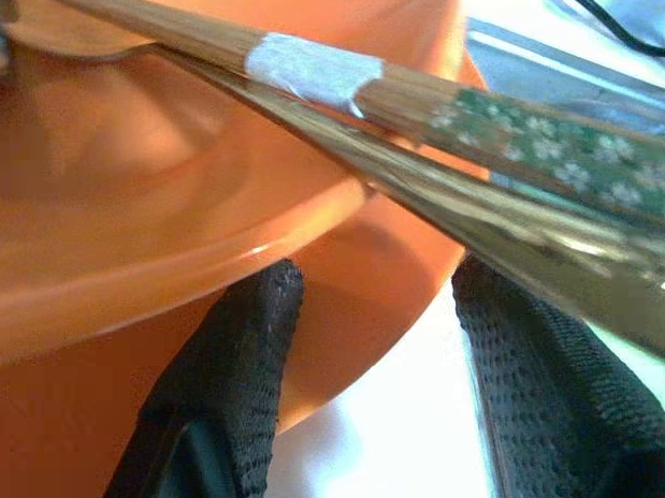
distance from camera to pixel <519, 294> ... 2.8 in
pixel <315, 223> depth estimate ... 2.4 in
closer to viewer pixel <439, 434> vs pixel <541, 370> ... pixel <541, 370>
deeper object, pixel <110, 148> vs pixel <225, 473> ... pixel <110, 148>
pixel <602, 5> depth from viewpoint ... 11.5 in
